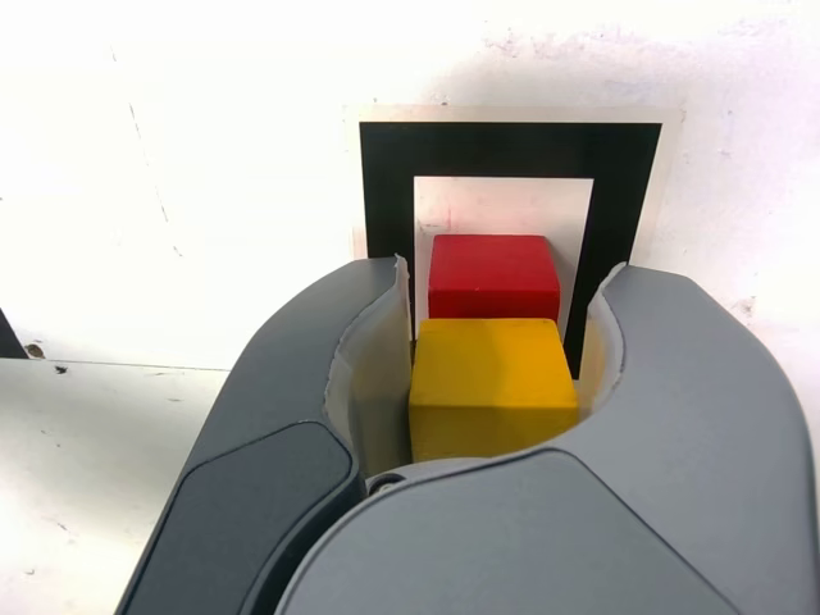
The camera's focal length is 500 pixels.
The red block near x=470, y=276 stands 4.0 centimeters high.
